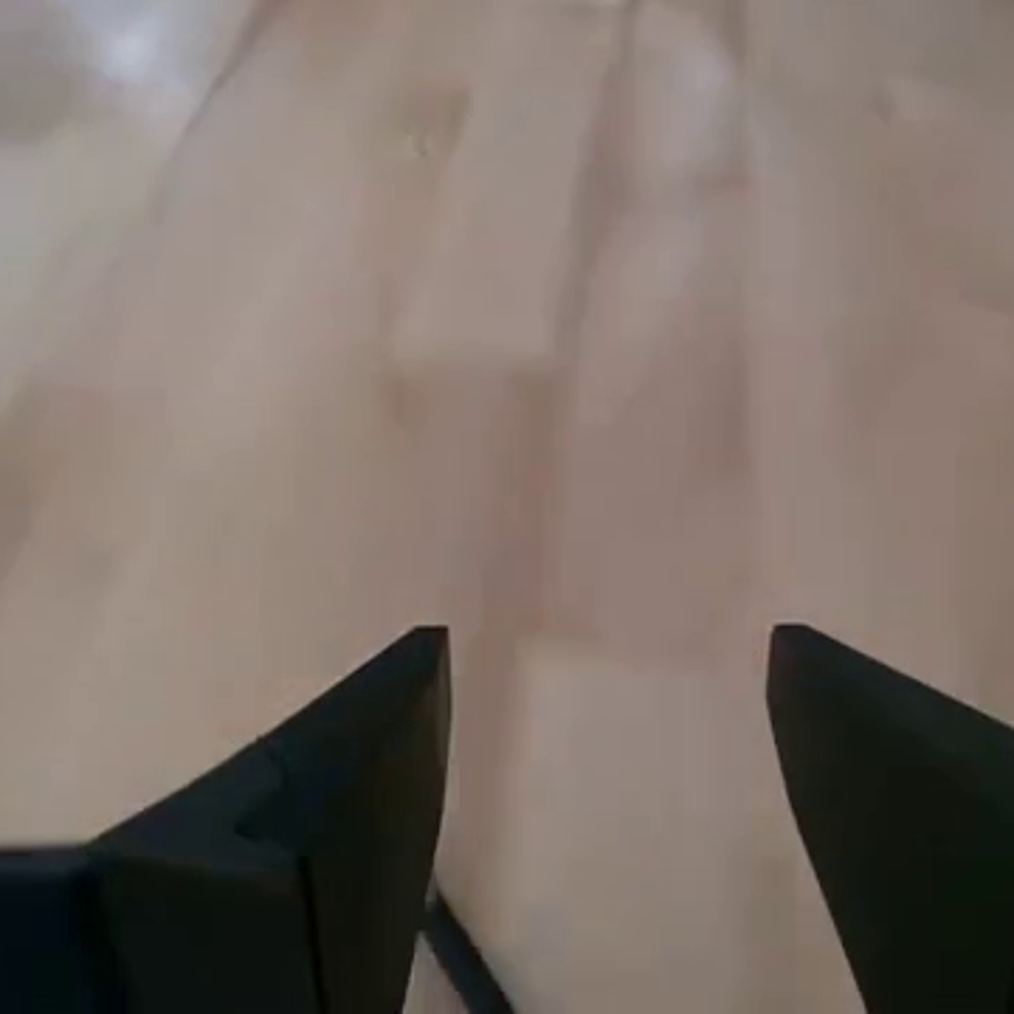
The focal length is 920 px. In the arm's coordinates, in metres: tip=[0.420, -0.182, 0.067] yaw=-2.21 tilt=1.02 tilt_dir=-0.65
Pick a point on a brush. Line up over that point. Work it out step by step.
Brush: at (457, 967)
Where the gripper would land: (588, 865)
Offset right in the image ≈ -0.023 m
Offset up in the image ≈ -0.018 m
Image right, in the arm's axes = (cos(yaw), sin(yaw)) = (cos(-2.21), sin(-2.21)) = (-0.597, -0.803)
Image up, in the arm's axes = (-sin(yaw), cos(yaw)) = (0.803, -0.597)
Move = offset right · image right + offset up · image up = -0.023 · (-0.597, -0.803) + (-0.018) · (0.803, -0.597) = (-0.001, 0.029) m
Target = tip + move = (0.420, -0.182) + (-0.001, 0.029) = (0.419, -0.153) m
Distance to move = √((-0.001)² + 0.029²) = 0.029 m
Already lined up (within 0.02 m)? 0.029 ≥ 0.02, so no
